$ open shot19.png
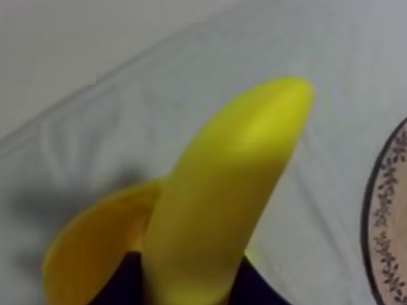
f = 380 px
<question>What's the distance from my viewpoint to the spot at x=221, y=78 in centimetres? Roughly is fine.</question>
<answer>46</answer>
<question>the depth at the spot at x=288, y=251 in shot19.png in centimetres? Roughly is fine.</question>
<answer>41</answer>
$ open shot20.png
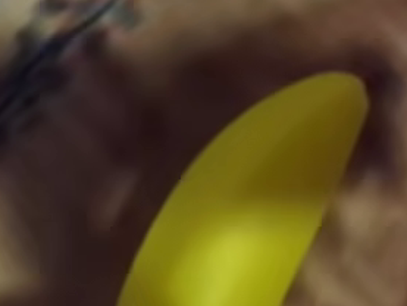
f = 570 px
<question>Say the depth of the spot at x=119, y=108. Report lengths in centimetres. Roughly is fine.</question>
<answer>17</answer>
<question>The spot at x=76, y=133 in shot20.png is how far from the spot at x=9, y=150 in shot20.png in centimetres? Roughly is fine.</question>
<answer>2</answer>
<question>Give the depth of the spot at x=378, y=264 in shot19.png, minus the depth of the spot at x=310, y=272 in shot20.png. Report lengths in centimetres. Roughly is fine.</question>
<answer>20</answer>
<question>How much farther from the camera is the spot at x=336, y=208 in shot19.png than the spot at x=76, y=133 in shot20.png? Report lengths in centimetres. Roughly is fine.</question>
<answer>24</answer>
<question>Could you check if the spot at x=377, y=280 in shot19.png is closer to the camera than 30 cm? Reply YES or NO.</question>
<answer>NO</answer>
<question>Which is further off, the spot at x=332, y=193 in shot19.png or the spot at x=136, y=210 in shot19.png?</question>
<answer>spot at x=332, y=193 in shot19.png</answer>
